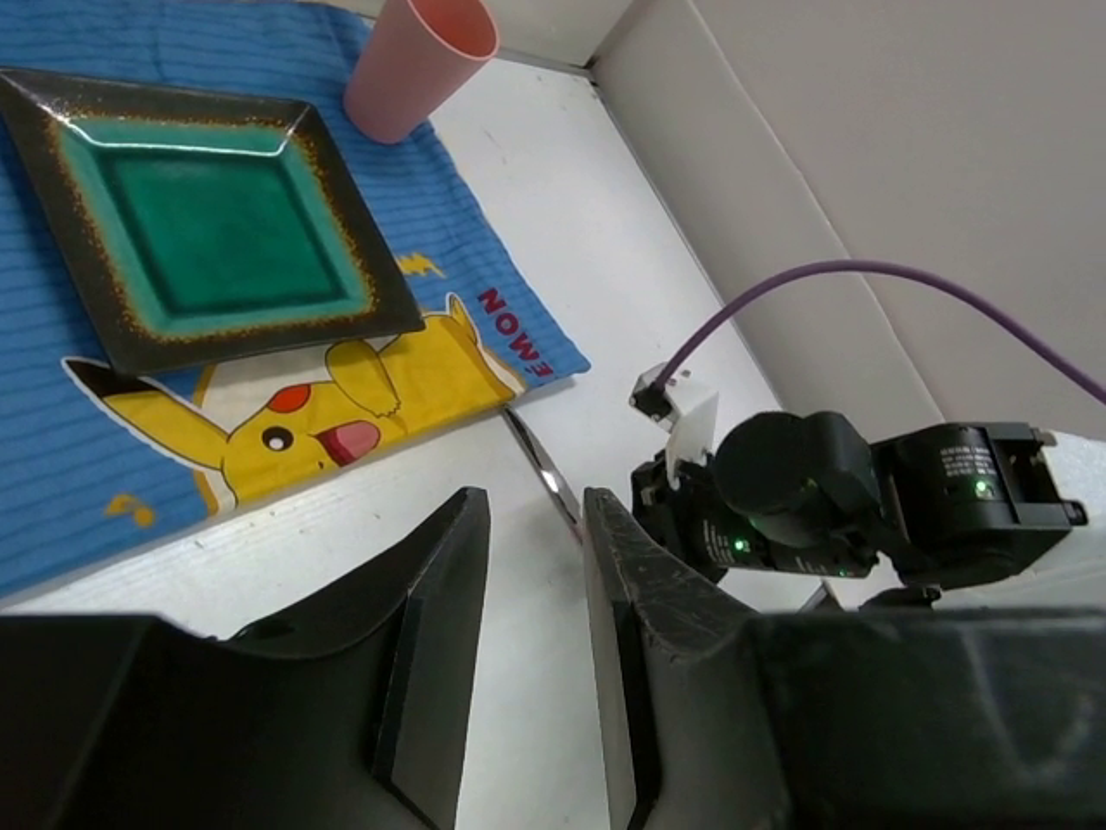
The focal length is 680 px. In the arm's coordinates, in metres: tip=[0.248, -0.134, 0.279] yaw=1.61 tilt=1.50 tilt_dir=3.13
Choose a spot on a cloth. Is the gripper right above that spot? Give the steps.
Cloth: at (113, 466)
Where the gripper would land: (217, 704)
Offset right in the image ≈ -0.080 m
Offset up in the image ≈ 0.104 m
Image right, in the arm's axes = (cos(yaw), sin(yaw)) = (cos(1.61), sin(1.61)) = (-0.039, 0.999)
Image up, in the arm's axes = (-sin(yaw), cos(yaw)) = (-0.999, -0.039)
Move = offset right × image right + offset up × image up = -0.080 × (-0.039, 0.999) + 0.104 × (-0.999, -0.039) = (-0.101, -0.084) m
New position = tip + move = (0.248, -0.134) + (-0.101, -0.084) = (0.147, -0.218) m
Length of the move = √((-0.101)² + (-0.084)²) = 0.131 m
Lined up (within 0.02 m)? 0.131 ≥ 0.02, so no
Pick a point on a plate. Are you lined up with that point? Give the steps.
Plate: at (216, 234)
Where the gripper would land: (217, 704)
Offset right in the image ≈ -0.076 m
Offset up in the image ≈ 0.276 m
Image right, in the arm's axes = (cos(yaw), sin(yaw)) = (cos(1.61), sin(1.61)) = (-0.039, 0.999)
Image up, in the arm's axes = (-sin(yaw), cos(yaw)) = (-0.999, -0.039)
Move = offset right × image right + offset up × image up = -0.076 × (-0.039, 0.999) + 0.276 × (-0.999, -0.039) = (-0.273, -0.087) m
New position = tip + move = (0.248, -0.134) + (-0.273, -0.087) = (-0.025, -0.221) m
Length of the move = √((-0.273)² + (-0.087)²) = 0.287 m
Lined up (within 0.02 m)? 0.287 ≥ 0.02, so no
